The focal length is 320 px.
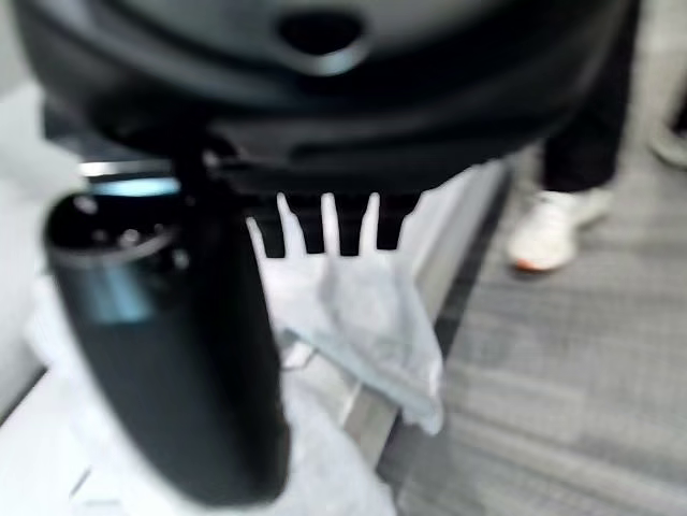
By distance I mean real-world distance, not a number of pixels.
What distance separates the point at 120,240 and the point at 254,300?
30 millimetres

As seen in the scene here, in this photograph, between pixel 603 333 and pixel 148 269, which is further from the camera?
pixel 603 333

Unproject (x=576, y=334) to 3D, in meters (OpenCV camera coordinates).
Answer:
(0.451, 0.125, 0.628)

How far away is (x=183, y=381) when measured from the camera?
6.6 cm

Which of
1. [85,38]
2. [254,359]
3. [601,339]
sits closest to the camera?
[85,38]

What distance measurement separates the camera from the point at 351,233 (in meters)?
0.13

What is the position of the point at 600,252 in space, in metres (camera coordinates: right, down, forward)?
(0.550, -0.038, 0.694)

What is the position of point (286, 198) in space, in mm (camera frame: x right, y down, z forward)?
(-18, -23, 104)

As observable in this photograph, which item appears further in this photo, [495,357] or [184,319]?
[495,357]

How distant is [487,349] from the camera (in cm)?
68.0

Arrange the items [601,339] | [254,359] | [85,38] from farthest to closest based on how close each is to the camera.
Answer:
[601,339]
[254,359]
[85,38]

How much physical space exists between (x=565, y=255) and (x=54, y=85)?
0.86 meters

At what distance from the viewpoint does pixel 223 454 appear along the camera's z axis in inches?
3.30

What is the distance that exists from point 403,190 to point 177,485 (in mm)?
103

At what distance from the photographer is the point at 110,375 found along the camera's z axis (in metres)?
0.06

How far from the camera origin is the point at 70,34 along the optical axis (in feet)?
0.14

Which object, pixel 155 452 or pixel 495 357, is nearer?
pixel 155 452

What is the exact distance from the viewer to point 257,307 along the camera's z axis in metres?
0.08

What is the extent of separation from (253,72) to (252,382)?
0.213 ft

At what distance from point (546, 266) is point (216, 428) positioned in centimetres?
80.6

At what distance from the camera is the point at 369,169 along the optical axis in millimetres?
64

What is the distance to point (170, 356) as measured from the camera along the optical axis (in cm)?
6.2

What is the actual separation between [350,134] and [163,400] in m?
0.06
